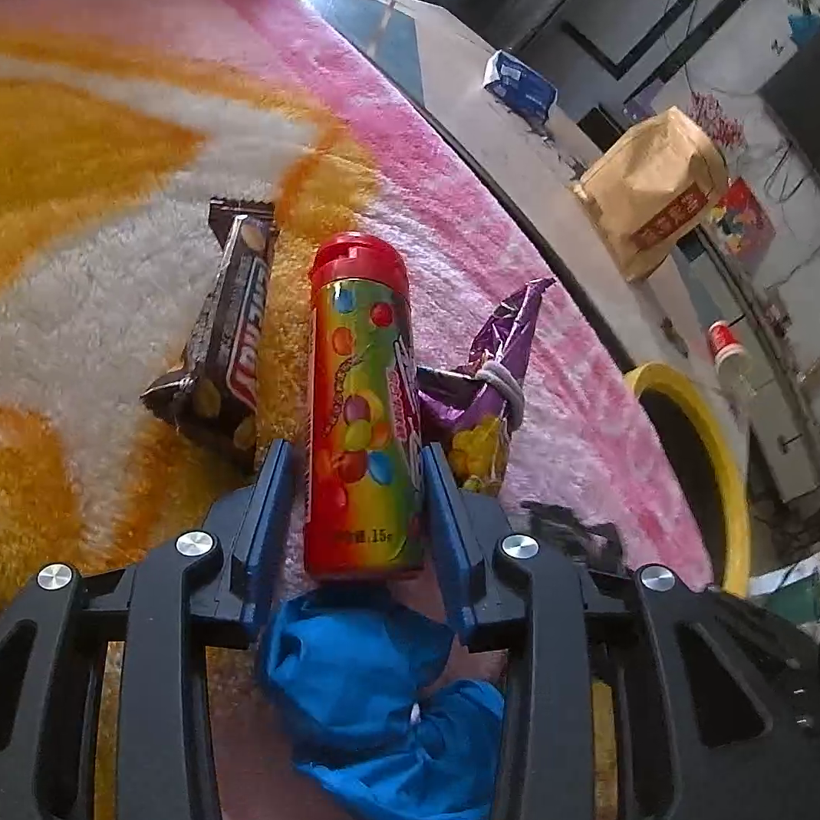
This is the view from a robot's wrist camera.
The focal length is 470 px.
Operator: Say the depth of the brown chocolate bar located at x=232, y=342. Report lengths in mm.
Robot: 112 millimetres
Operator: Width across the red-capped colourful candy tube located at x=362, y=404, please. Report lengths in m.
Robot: 0.027 metres
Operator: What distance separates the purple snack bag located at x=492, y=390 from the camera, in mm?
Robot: 126 millimetres
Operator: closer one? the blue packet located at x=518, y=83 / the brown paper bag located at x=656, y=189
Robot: The brown paper bag
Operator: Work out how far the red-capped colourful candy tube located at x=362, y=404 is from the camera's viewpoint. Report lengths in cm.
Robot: 11.2 centimetres
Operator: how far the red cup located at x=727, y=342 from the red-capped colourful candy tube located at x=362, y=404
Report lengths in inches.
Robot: 36.9 inches
